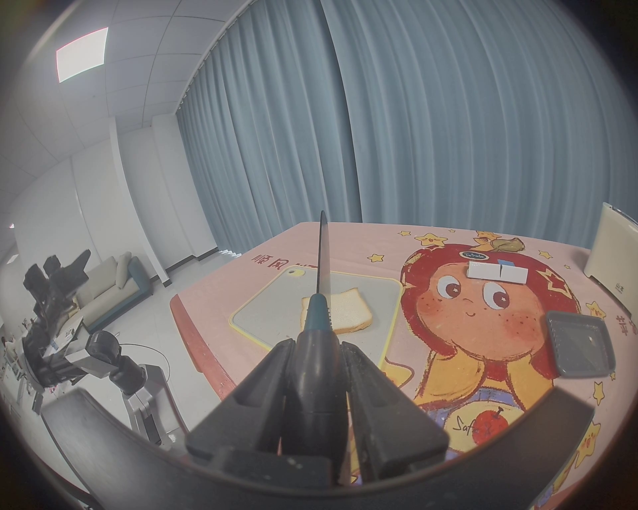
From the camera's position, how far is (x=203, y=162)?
192.0 cm

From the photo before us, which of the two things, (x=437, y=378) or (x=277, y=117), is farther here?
(x=277, y=117)

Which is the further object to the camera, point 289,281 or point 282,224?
point 282,224

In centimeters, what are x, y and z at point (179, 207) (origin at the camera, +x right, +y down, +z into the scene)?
(-234.0, -80.2, 232.4)

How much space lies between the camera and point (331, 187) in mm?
1129

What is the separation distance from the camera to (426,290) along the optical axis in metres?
0.253

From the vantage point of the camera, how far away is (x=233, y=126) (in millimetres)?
1321

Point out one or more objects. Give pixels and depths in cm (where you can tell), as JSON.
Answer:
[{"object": "kitchen knife", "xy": [324, 262]}, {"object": "cutting board", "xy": [262, 319], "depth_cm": 26.3}]

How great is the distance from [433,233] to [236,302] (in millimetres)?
520

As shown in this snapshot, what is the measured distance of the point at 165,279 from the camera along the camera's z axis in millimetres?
2034

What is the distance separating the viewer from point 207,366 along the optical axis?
193 mm

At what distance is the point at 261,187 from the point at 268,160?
30.4 centimetres

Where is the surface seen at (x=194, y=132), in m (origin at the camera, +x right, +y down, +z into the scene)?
(-1.731, -1.700, 1.721)

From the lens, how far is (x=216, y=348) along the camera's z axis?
221 mm

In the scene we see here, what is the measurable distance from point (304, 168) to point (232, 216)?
1405mm

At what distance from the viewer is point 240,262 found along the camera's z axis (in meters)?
0.501

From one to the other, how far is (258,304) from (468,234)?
55.0 cm

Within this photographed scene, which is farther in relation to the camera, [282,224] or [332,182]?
[282,224]
